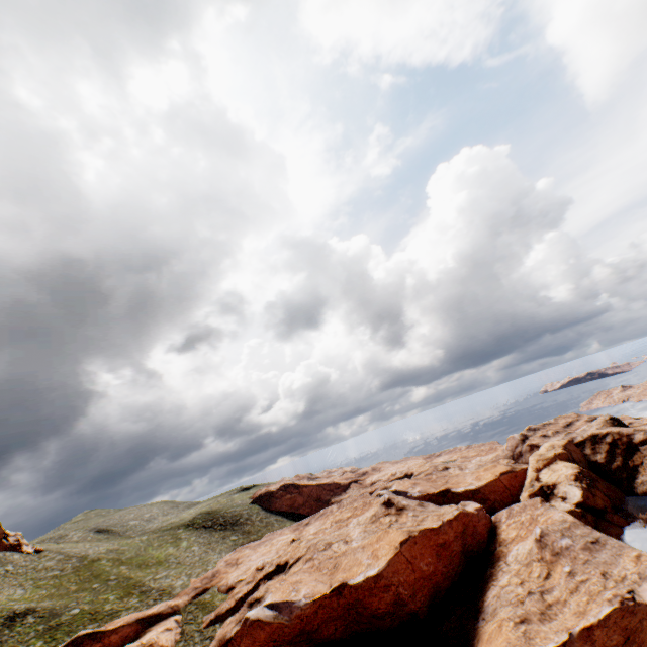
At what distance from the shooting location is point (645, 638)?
84.4ft

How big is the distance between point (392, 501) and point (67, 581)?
57.7 m

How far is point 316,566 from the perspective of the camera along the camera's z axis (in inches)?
1772

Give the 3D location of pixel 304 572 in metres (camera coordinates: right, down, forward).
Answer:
(-2.51, 33.51, 43.50)

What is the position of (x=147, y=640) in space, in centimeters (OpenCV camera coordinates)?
(-2144, 3851, 3931)

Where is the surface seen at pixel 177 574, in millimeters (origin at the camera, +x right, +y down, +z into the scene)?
(-25160, 43269, 55719)

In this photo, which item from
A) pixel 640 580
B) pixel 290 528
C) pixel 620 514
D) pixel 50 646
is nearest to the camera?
pixel 640 580

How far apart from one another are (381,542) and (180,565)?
39876 mm

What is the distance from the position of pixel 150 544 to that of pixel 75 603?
19.2 meters

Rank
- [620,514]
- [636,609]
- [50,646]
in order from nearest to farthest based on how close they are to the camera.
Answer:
1. [636,609]
2. [50,646]
3. [620,514]

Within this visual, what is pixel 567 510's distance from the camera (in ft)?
164

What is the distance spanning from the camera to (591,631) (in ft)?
86.2

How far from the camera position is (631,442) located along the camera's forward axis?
57.0 m

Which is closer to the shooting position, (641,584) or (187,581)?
(641,584)

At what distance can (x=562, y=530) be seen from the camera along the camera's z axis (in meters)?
38.1

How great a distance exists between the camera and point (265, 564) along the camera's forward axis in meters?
50.0

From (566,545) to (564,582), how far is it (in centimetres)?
431

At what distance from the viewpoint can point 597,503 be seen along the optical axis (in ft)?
164

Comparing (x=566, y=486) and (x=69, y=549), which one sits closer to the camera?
(x=566, y=486)

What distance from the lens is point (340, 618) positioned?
3788cm

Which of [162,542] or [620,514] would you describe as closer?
[620,514]

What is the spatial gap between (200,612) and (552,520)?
49000mm

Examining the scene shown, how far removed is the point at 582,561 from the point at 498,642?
12.4 m
